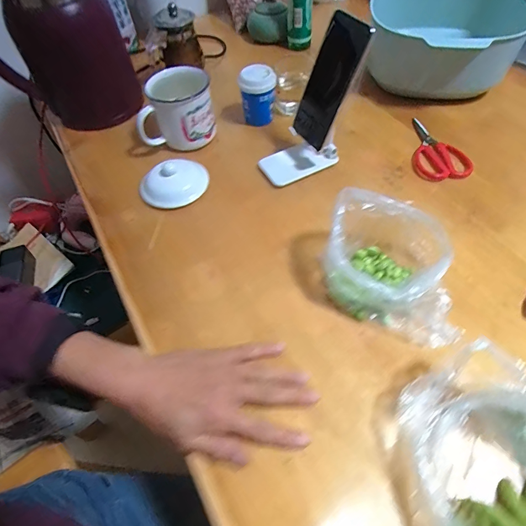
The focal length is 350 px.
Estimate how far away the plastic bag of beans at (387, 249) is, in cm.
37.1
